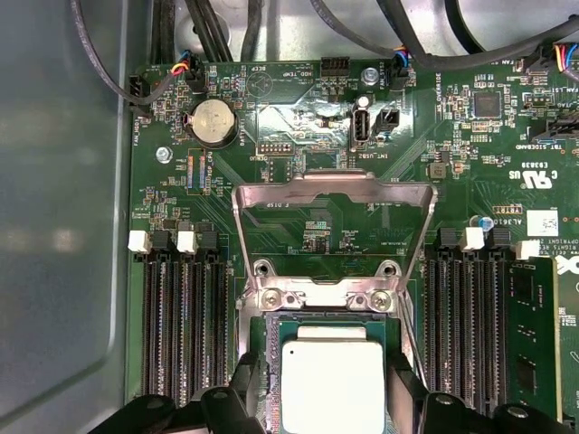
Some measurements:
Estimate the distance that separates the surface at column 153, row 265 and the surface at column 232, row 345. Answer in a sentence.
A straight line from the surface at column 153, row 265 to the surface at column 232, row 345 would be 5.0 cm long.
Tell me the distance from the viewpoint to the surface at column 56, row 255. Answer in a sentence.
The camera is separated from the surface at column 56, row 255 by 12.3 cm.
Is the surface at column 36, row 345 nearer the camera than the surface at column 153, row 265 is? True or false?
true
If I'm looking through this camera, how far away is the surface at column 334, row 58? Answer in a sentence.
From where the picture was taken, the surface at column 334, row 58 is about 15.9 cm away.
Checking: how far is the surface at column 232, row 345 from my camera right now? Answer in a sentence.
The image puts the surface at column 232, row 345 at a depth of 15.8 cm.
Kindly provide the distance between the surface at column 334, row 58 and the surface at column 56, row 255. Answer in a sentence.
The distance of the surface at column 334, row 58 from the surface at column 56, row 255 is about 13.6 cm.
